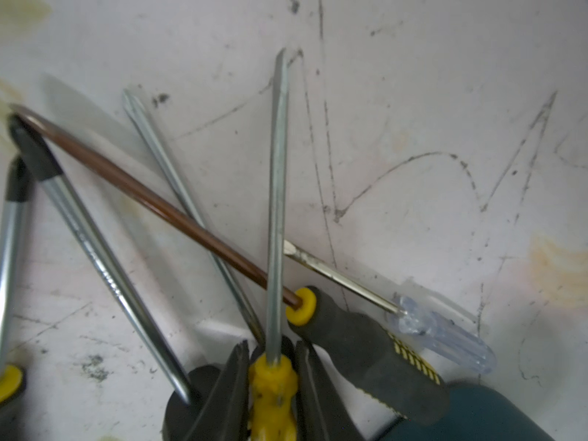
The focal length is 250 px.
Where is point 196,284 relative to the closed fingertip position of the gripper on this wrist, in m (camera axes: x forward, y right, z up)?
(0.001, -0.031, 0.025)

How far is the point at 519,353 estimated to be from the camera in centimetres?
18.5

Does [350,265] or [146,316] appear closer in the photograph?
[146,316]

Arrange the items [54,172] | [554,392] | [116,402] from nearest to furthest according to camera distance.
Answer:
[54,172] < [116,402] < [554,392]

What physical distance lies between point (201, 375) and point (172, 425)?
0.020 metres

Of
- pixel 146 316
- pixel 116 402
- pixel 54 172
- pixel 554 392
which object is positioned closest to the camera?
pixel 54 172

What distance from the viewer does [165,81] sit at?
0.232ft

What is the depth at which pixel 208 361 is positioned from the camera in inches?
4.39

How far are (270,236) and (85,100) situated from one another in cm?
6.8

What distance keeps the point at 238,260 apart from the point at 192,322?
0.037 m

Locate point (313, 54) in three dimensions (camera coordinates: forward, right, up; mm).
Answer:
(81, 6, 51)

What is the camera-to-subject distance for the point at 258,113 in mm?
82

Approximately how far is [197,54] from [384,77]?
6.4 cm

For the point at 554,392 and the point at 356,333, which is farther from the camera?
the point at 554,392

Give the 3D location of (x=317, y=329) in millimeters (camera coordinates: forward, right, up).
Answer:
(95, 8, -38)

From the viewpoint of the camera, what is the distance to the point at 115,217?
0.258ft

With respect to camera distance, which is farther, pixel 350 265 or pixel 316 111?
pixel 350 265

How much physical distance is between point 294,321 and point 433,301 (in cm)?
8.5

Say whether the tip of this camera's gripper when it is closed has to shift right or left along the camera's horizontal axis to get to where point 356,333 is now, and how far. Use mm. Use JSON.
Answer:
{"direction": "right", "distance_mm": 33}

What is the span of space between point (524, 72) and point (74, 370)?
0.704 ft

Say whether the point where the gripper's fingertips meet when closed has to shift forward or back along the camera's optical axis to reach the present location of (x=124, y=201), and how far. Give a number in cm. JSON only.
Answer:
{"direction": "back", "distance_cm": 1.7}

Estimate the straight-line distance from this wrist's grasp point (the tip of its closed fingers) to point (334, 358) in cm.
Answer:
2.6

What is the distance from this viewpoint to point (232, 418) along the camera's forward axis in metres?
0.065

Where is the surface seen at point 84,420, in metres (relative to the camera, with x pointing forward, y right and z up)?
(0.102, -0.093, -0.083)

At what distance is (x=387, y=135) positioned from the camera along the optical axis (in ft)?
0.326

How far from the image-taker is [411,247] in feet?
0.401

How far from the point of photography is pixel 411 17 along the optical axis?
3.43 inches
